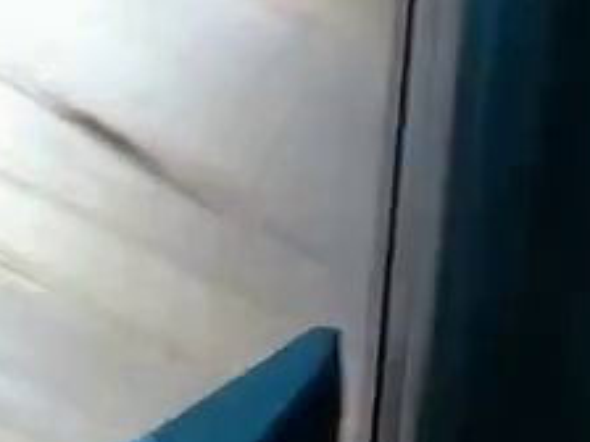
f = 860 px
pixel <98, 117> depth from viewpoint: 15.5 cm
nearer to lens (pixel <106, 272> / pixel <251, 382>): pixel <251, 382>
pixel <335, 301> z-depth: 15.7 cm
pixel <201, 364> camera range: 16.0 cm
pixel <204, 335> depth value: 15.9 cm
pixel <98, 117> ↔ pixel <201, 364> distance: 4.7 cm
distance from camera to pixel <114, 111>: 15.5 cm
